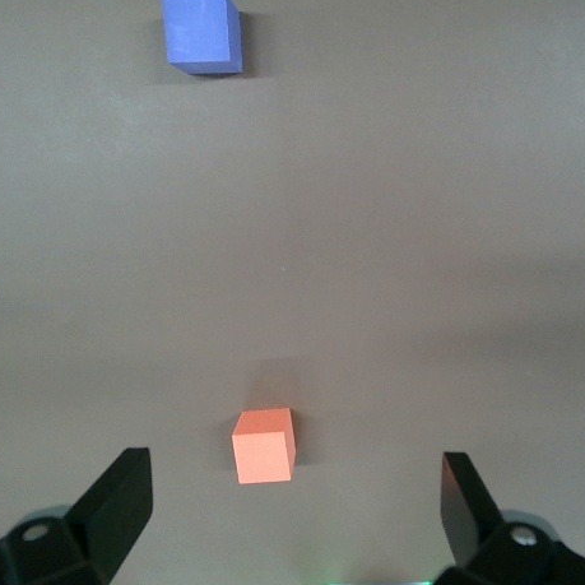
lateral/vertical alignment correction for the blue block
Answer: Left by 0.107 m, up by 0.248 m.
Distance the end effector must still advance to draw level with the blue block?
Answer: 0.330 m.
